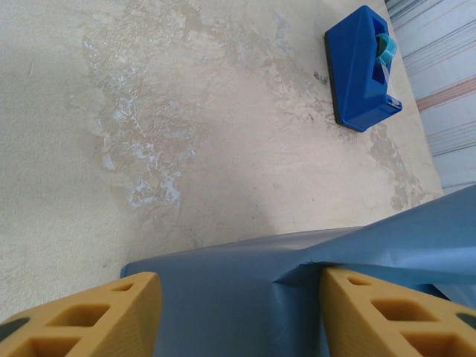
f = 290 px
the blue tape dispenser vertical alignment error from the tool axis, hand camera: 36 mm up
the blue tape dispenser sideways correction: 163 mm to the right
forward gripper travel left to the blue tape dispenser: 331 mm
